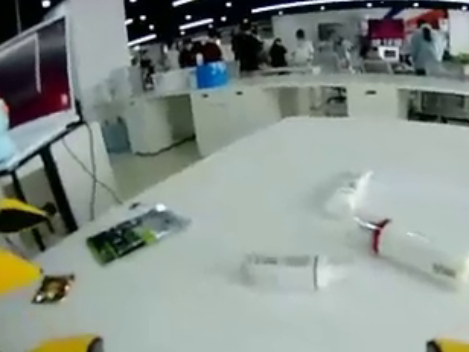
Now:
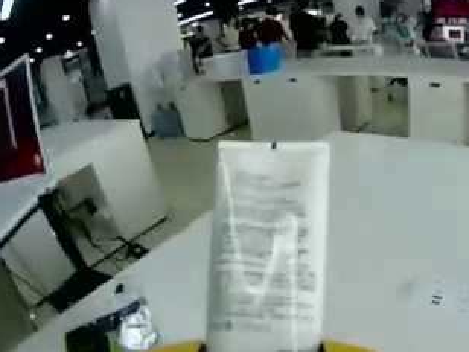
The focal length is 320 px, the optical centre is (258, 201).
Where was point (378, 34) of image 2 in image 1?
[316, 56]
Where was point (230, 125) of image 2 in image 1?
[176, 140]
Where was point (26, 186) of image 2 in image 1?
[50, 123]
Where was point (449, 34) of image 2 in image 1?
[385, 53]
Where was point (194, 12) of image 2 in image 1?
[138, 35]
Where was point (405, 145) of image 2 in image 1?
[356, 121]
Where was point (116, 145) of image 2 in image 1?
[78, 145]
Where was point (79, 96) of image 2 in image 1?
hidden
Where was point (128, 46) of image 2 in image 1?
[80, 62]
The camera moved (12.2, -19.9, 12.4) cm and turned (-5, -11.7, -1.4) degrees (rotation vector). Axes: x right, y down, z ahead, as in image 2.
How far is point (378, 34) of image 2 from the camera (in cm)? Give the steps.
Same point in image 1: (316, 56)
Lens distortion: too large to triangulate
Estimated depth ~ 426.3 cm
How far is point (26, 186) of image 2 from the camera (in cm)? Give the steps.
Same point in image 1: (50, 123)
Lens distortion: too large to triangulate
Estimated depth ~ 48.7 cm
